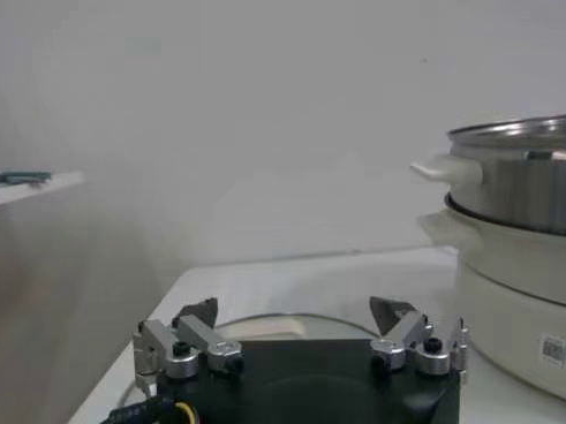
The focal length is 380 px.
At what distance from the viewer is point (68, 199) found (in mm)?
709

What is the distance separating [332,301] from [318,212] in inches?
8.06

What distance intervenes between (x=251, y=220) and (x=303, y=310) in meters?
0.240

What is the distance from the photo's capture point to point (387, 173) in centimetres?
67.6

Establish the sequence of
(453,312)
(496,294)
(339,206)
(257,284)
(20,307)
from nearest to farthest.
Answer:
(496,294)
(453,312)
(257,284)
(339,206)
(20,307)

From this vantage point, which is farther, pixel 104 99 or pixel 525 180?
pixel 104 99

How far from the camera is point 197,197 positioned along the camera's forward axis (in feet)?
2.296

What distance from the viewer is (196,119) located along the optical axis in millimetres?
666

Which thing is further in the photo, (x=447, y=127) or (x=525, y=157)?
(x=447, y=127)

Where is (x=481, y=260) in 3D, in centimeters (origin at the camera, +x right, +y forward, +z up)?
(18.1, 34.8, -4.5)

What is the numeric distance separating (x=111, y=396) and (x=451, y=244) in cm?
36.9

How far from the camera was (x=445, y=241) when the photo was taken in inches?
14.19

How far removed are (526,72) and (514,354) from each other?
504 mm

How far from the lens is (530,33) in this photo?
0.613m

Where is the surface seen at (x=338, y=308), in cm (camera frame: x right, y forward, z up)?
(7.5, 51.5, -13.1)

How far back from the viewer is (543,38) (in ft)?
2.014

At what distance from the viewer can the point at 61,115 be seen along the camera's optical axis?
67.2 centimetres

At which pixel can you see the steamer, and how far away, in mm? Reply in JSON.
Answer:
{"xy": [545, 184], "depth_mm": 279}
